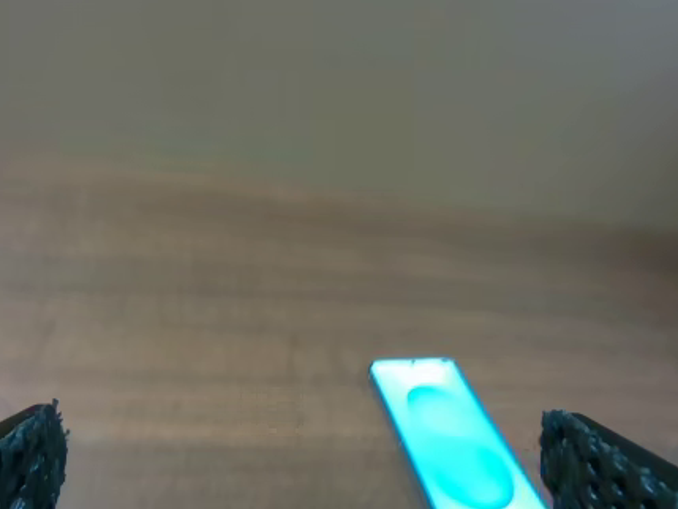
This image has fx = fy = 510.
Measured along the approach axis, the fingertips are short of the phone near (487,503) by 0.122 m.
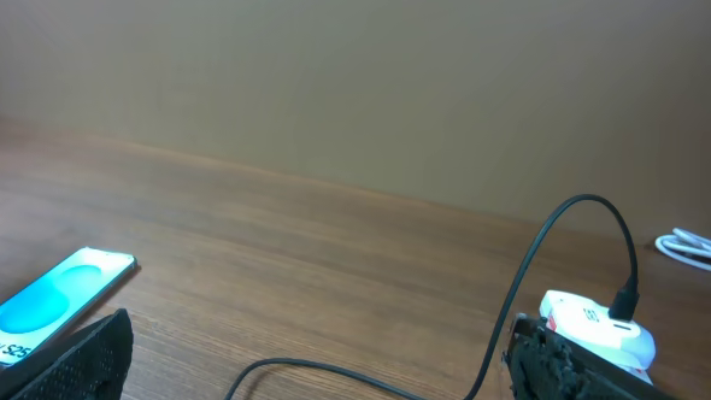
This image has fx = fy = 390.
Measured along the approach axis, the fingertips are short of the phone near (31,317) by 0.173 m.
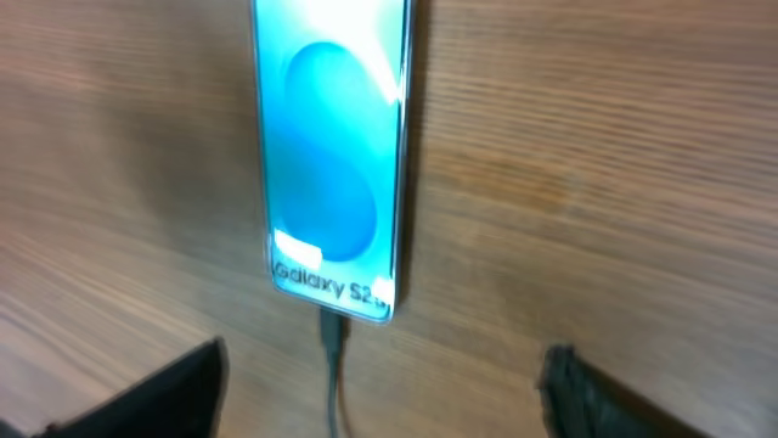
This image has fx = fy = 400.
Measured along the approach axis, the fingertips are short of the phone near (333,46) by 0.092 m.
